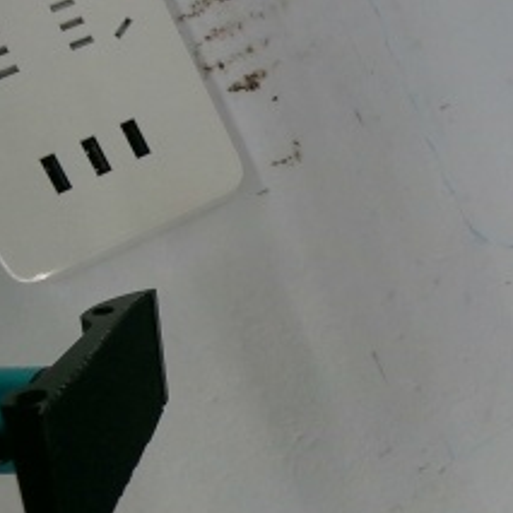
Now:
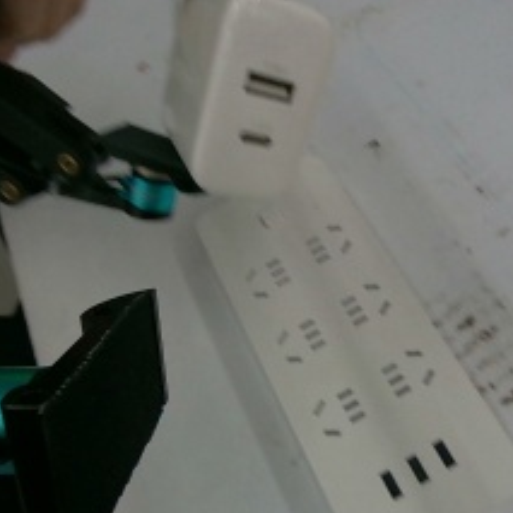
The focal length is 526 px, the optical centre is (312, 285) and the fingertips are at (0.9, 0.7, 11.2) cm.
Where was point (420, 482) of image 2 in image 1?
[98, 175]
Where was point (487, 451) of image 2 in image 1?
[196, 144]
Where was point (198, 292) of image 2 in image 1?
out of view
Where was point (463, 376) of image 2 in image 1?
[179, 44]
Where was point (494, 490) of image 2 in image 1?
[197, 191]
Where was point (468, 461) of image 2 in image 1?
[167, 153]
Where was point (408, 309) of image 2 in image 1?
out of view
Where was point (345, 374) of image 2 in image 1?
out of view
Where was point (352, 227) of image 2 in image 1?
out of view
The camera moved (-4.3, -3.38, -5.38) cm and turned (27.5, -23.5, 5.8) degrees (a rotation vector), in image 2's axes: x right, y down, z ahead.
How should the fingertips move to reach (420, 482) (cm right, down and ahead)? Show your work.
Match in image 1: (98, 175)
Lens distortion: small
Without the rotation = (98, 175) rotated by (-27.5, 23.5, -5.8) degrees = (329, 445)
Disparity in x = 329 - 420 = -91 px
Pixels from centre = 329 - 312 = 17 px
Depth = (focal length * move right - pixels from centre * move ahead) / disparity = (526 * (-4.3) - 17 * (-5.38)) / (-91) = (-2261.8 - (-91.46)) / (-91) = -2170.34 / (-91) = 23.8 cm
Right of the camera = (x - centre x) * depth / focal length = (420 - 312) * 23.8 / 526 = 4.9 cm
Down from the camera = (y - centre y) * depth / focal length = (482 - 285) * 23.8 / 526 = 8.9 cm
Offset = (right, down, depth) - fingertips = (4.9, 8.9, 23.8) - (0.9, 0.7, 11.2) = (4.0, 8.2, 12.6) cm
Would the fingertips close on that exact spot? no
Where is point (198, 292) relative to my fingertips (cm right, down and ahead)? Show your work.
Match in image 1: out of view, so can't triangulate
Depth by eye ≈ 32.8 cm
Right of the camera = (x - centre x) * depth / focal length = (198 - 312) * 32.8 / 526 = -7.1 cm
Down from the camera = (y - centre y) * depth / focal length = (292 - 285) * 32.8 / 526 = 0.4 cm
Offset = (right, down, depth) - fingertips = (-7.1, 0.4, 32.8) - (0.9, 0.7, 11.2) = (-8.0, -0.3, 21.6) cm
Would the fingertips close on that exact spot? no
